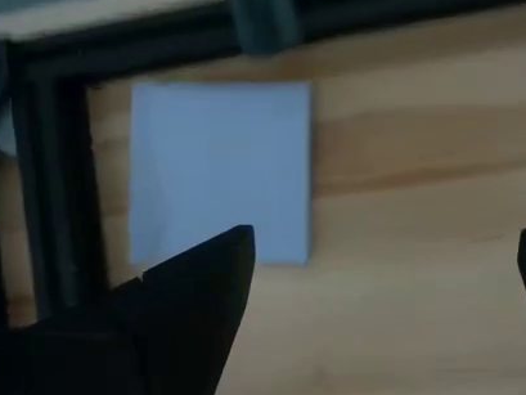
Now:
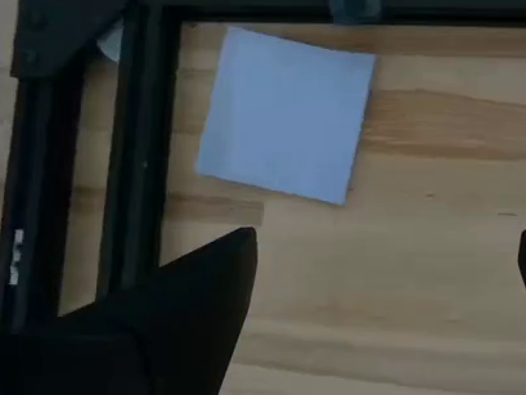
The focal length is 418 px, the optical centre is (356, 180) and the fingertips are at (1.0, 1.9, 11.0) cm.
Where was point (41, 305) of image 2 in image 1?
out of view
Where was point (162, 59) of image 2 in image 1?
[65, 138]
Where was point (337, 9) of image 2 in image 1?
[248, 43]
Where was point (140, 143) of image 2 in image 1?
[60, 237]
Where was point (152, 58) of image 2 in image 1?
[53, 140]
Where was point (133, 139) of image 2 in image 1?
[52, 234]
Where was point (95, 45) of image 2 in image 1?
out of view
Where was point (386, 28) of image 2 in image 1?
[315, 47]
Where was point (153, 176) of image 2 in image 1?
[86, 273]
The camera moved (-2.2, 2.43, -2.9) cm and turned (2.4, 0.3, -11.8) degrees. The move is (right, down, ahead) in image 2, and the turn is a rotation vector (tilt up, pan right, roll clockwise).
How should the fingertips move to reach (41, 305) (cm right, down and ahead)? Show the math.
Match in image 1: out of view, so can't triangulate
Depth by eye ≈ 20.6 cm
Right of the camera ≈ -15.8 cm
Down from the camera ≈ 6.3 cm
From the fingertips = (right, down, depth) - fingertips = (-15.8, 6.3, 20.6) - (1.0, 1.9, 11.0) = (-16.8, 4.4, 9.6) cm
Would closing now pinch that exact spot? no
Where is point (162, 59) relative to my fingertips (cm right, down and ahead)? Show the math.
Match in image 1: (65, 138)
Lens distortion: small
Corrected for the turn = (65, 138) rotated by (-2.4, -0.3, 11.8) degrees = (77, 97)
Disparity in x = 77 - 162 = -85 px
Pixels from centre = 77 - 356 = -279 px
Depth = (focal length * move right - pixels from centre * move ahead) / disparity = (418 * (-2.2) - (-279) * (-2.9)) / (-85) = (-919.6 - 809.1) / (-85) = -1728.7 / (-85) = 20.3 cm
Right of the camera = (x - centre x) * depth / focal length = (162 - 356) * 20.3 / 418 = -9.4 cm
Down from the camera = (y - centre y) * depth / focal length = (59 - 180) * 20.3 / 418 = -5.9 cm
From the fingertips = (right, down, depth) - fingertips = (-9.4, -5.9, 20.3) - (1.0, 1.9, 11.0) = (-10.4, -7.8, 9.3) cm
Would closing now pinch that exact spot? no
